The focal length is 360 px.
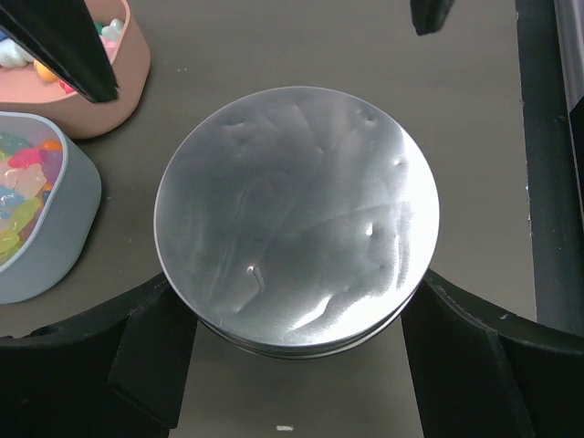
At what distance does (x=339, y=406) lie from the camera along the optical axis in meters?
0.172

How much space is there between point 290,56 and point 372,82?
0.065 m

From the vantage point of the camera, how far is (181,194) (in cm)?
10.6

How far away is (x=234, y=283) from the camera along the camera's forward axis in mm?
94

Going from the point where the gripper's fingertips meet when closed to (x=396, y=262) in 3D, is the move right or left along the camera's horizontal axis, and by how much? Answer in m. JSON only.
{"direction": "right", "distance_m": 0.025}

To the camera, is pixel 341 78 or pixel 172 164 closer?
pixel 172 164

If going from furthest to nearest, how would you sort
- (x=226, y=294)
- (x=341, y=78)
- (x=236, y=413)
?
(x=341, y=78), (x=236, y=413), (x=226, y=294)

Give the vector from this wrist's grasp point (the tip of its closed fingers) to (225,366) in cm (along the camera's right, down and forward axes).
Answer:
(-3.7, 5.6, 3.3)

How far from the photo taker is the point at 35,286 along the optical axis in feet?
0.619

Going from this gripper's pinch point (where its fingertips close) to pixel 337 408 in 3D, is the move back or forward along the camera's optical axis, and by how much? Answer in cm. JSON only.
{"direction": "forward", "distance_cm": 2.3}

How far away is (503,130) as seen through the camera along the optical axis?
8.96 inches

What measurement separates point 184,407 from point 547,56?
34.0cm

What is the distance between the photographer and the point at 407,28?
0.879ft

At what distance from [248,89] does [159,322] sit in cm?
19.6

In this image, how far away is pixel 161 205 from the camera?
0.345 ft

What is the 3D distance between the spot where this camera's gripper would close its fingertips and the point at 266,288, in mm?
57

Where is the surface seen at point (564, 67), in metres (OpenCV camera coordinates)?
(0.198, -0.113, 0.261)

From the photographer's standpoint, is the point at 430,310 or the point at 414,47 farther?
the point at 414,47

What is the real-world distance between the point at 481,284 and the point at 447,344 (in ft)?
0.371

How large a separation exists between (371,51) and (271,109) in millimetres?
181

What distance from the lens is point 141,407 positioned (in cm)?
9.0

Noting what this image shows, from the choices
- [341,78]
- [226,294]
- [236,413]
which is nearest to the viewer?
[226,294]

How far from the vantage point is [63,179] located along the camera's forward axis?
0.185 m

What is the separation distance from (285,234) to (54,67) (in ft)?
0.243

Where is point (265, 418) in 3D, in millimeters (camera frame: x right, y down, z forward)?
(-15, 97, 172)

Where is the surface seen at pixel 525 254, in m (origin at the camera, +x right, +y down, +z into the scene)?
(0.127, 0.019, 0.196)

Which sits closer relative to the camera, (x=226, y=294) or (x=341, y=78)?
(x=226, y=294)
